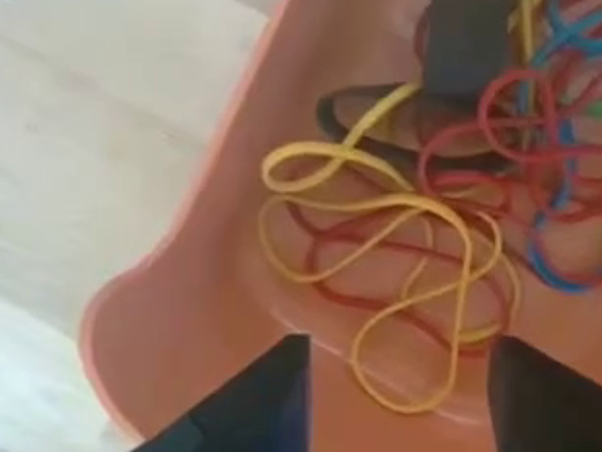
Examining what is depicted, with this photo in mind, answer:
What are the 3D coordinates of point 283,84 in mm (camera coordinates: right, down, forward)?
(-5, -40, 185)

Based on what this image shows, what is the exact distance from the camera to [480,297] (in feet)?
0.672

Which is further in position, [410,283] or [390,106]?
[410,283]

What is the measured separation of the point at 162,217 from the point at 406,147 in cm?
9.1

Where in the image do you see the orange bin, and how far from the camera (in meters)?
(304,281), 0.220 meters

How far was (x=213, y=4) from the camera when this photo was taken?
208 millimetres

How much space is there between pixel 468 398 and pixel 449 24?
0.399 ft

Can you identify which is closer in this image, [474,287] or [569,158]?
[569,158]

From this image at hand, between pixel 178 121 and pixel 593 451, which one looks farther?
pixel 178 121

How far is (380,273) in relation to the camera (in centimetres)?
21.2

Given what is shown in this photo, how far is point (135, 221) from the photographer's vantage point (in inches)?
9.18

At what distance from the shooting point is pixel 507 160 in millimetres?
186

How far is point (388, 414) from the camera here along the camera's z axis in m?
0.210

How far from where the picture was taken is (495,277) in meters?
0.202

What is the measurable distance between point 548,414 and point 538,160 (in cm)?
11.7

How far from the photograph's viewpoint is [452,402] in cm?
21.2

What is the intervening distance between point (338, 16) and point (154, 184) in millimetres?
86

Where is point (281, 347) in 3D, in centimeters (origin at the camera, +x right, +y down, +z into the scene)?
(-0.3, 1.8, 9.5)
